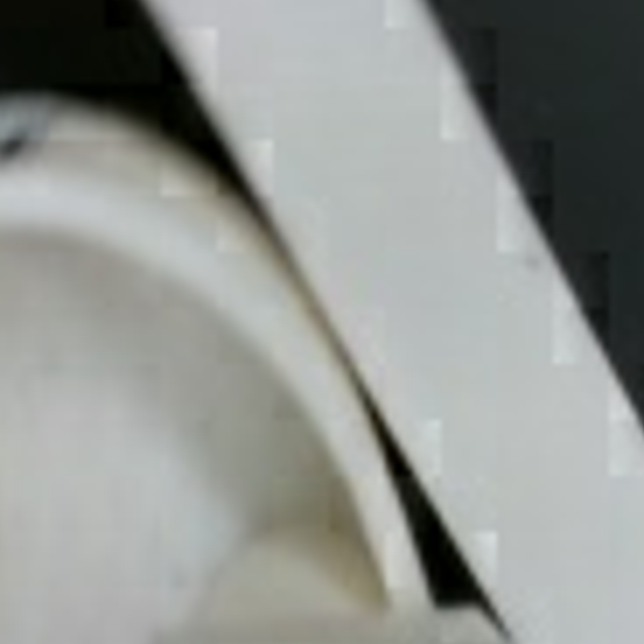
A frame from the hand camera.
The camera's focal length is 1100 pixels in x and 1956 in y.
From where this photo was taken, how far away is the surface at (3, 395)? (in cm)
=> 13.7 centimetres
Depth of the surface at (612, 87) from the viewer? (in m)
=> 0.156 metres
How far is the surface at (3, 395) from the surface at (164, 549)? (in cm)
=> 2.3 centimetres
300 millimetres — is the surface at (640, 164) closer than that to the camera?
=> yes
